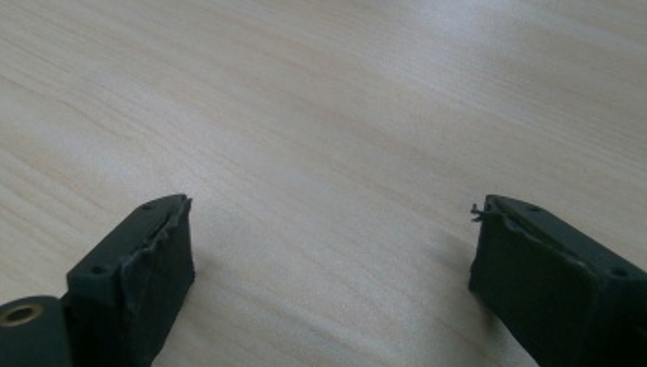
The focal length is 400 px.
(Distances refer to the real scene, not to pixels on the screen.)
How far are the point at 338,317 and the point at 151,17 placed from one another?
134 mm

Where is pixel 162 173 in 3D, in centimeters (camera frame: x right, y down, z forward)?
(-5.1, -0.3, 12.3)

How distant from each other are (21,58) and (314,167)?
12.2 centimetres

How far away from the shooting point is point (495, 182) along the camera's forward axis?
13.1 centimetres

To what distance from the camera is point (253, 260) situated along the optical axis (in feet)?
0.368

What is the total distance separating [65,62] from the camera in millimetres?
146

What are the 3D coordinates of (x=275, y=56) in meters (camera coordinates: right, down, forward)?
(-0.018, -0.047, 0.149)

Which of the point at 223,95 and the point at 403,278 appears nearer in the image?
the point at 403,278

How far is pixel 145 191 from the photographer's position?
12.2cm

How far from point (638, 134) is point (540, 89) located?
33 millimetres

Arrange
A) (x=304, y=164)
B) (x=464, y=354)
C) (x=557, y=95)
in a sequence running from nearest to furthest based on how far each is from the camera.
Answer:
(x=464, y=354) → (x=304, y=164) → (x=557, y=95)

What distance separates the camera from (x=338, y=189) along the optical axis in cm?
12.4

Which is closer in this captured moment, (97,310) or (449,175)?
(97,310)

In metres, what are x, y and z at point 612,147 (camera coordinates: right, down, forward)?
(0.094, -0.012, 0.138)

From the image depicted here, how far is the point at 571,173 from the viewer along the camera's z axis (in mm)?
135

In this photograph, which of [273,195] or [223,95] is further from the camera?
[223,95]

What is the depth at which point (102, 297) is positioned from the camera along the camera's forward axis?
0.061 metres

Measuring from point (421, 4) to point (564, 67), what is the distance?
0.190 feet

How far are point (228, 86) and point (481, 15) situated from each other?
10.3 centimetres

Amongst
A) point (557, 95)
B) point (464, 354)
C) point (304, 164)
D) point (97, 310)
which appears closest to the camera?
point (97, 310)

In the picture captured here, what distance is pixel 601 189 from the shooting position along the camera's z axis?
13.2cm

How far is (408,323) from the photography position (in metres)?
0.108

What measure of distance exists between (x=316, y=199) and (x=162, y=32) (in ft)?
0.312
